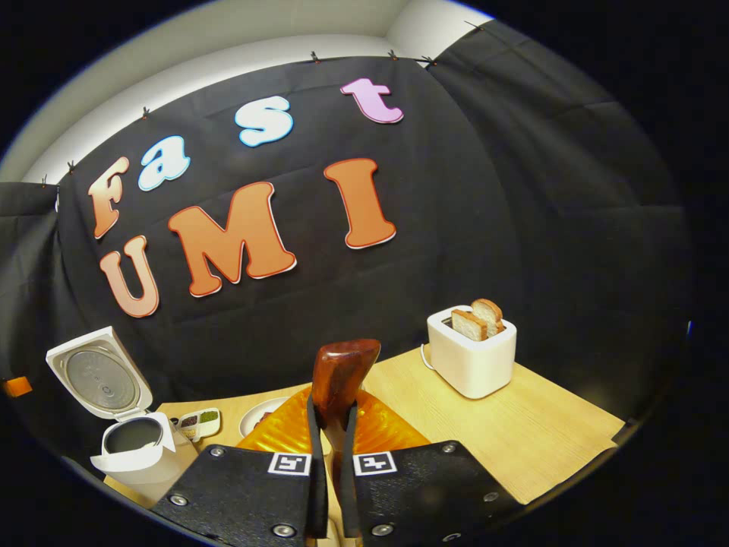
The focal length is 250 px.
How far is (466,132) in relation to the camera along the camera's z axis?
716mm

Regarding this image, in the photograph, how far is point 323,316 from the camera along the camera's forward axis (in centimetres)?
71.5

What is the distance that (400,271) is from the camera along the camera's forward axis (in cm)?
73.6

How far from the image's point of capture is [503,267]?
78.7 centimetres

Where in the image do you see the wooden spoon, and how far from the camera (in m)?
(339, 380), 0.100 m

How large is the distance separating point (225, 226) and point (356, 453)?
73.2 centimetres

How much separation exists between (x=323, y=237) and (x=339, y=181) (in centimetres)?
19.4

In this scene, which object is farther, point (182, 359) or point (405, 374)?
point (182, 359)

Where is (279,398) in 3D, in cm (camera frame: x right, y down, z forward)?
(-21.9, 38.3, 54.8)

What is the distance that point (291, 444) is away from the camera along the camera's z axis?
2.82 inches

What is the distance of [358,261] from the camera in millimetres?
711

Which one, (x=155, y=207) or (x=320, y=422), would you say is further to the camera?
(x=155, y=207)

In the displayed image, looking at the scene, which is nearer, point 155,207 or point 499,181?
point 155,207

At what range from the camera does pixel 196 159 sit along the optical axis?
0.575 metres

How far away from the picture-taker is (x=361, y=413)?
10.3cm

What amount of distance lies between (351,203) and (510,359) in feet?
1.979

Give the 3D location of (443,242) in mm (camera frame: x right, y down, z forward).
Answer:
(254, -110, 744)

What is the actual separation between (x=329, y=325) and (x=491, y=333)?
0.475m
